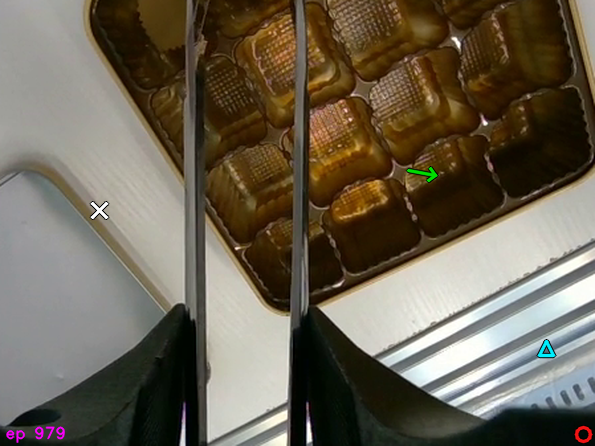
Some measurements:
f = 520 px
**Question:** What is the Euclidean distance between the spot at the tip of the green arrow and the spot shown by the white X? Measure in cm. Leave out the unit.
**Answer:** 19.3

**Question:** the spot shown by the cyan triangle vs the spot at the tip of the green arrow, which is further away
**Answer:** spot shown by the cyan triangle

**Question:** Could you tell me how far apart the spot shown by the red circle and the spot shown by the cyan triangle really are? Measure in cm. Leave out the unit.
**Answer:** 37.5

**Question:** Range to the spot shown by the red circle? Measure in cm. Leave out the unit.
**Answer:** 3.4

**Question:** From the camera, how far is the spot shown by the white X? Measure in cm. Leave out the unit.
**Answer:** 29.8

